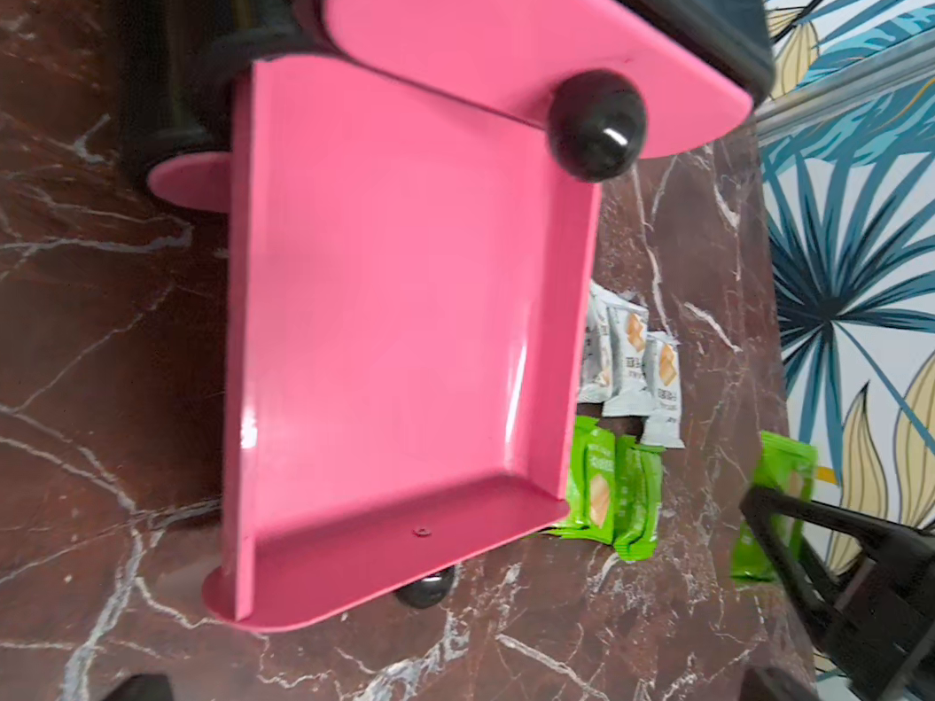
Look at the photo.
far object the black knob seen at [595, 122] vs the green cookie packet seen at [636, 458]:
the green cookie packet
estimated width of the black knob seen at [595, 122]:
2.9 cm
